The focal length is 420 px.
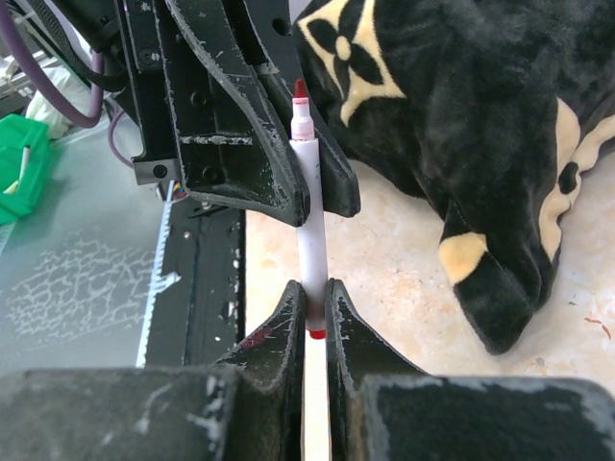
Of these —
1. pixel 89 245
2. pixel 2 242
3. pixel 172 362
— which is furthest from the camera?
pixel 2 242

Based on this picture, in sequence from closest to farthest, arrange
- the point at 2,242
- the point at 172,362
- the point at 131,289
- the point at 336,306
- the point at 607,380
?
the point at 336,306, the point at 607,380, the point at 172,362, the point at 131,289, the point at 2,242

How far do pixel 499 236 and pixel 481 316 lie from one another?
0.064 meters

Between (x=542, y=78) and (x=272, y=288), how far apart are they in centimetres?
32.6

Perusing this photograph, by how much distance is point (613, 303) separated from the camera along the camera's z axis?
0.319m

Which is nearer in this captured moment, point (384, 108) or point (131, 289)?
point (384, 108)

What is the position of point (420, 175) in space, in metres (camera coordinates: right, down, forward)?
(0.108, -0.053, 0.393)

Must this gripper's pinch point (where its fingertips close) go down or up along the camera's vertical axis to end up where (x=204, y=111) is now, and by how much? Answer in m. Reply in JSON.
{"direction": "up", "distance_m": 0.068}

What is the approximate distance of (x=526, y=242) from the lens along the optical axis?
30.8 centimetres

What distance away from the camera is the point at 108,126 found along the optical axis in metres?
0.877

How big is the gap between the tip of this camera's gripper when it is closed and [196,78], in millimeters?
94

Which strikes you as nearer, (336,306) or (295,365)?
(295,365)

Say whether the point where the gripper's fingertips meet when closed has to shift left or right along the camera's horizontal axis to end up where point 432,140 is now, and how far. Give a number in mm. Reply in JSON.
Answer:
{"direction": "right", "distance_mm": 100}

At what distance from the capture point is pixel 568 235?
0.365 meters

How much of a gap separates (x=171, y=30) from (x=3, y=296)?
68.0 centimetres

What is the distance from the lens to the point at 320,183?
12.7 cm

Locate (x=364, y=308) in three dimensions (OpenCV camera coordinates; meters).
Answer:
(0.057, 0.077, 0.408)

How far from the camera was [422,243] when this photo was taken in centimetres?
42.3

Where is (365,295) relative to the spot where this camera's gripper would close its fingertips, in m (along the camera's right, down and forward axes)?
(0.054, 0.044, 0.267)

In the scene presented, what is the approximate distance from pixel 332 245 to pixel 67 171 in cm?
62.7

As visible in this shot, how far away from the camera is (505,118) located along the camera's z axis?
0.962ft

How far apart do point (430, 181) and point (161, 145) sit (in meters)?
0.266

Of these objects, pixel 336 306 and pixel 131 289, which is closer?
pixel 336 306

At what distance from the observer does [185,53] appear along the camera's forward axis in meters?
0.160

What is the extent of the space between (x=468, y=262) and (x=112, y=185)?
2.013ft

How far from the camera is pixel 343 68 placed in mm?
403

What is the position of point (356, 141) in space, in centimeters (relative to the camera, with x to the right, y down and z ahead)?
(5.4, -9.6, 44.6)
